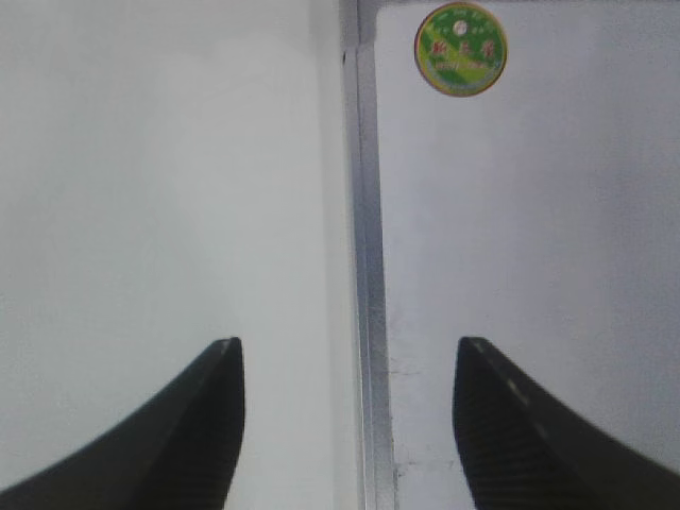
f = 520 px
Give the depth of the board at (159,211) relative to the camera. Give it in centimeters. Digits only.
29.4
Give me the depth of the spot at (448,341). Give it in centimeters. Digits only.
29.0
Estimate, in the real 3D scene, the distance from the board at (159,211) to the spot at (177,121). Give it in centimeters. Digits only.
5.2
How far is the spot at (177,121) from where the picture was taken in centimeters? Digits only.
29.7
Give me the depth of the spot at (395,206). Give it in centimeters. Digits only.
29.2
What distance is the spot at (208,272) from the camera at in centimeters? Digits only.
29.4
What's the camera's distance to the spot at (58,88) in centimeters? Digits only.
29.4
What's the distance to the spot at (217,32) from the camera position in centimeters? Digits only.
30.1
